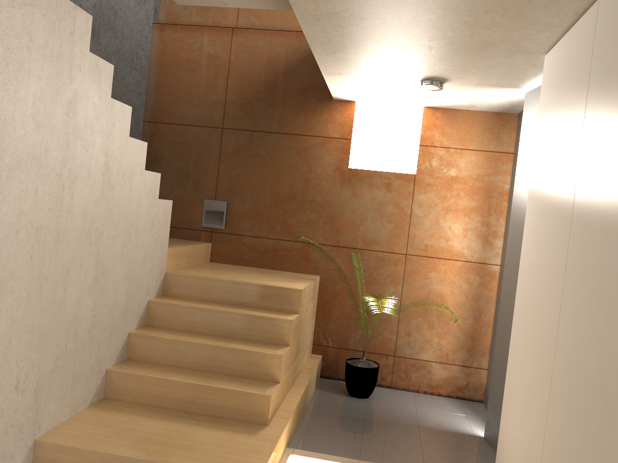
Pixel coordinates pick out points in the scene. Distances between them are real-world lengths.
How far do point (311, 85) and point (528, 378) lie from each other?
3.20 metres

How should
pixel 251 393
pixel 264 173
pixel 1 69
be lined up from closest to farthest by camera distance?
pixel 1 69 → pixel 251 393 → pixel 264 173

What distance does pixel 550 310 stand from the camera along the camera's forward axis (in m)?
2.42

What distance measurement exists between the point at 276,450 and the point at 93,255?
1.48 m

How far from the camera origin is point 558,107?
8.72 ft

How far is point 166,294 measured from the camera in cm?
404

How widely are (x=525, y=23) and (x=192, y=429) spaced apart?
2766mm

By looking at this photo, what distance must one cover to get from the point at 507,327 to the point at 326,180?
6.63 feet

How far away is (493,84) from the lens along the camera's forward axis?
12.4 ft

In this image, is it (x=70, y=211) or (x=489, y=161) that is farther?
(x=489, y=161)

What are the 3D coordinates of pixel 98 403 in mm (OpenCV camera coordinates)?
(-1266, 1034, 3213)

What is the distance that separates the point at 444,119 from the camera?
4684 mm

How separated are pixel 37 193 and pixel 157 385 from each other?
140 centimetres

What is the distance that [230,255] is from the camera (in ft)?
16.4

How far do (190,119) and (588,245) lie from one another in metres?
3.85

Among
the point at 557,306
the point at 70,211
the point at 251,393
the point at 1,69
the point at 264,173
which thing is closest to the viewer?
the point at 1,69

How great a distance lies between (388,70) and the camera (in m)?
3.72

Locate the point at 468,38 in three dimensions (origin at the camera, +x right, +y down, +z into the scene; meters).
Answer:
(0.87, -1.06, 2.93)

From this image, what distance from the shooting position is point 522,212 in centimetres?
364

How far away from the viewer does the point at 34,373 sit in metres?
2.61

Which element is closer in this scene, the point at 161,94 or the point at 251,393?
the point at 251,393

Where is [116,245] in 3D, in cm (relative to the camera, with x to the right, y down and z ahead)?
(-117, 9, 326)

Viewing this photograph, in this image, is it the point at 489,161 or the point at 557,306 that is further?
the point at 489,161
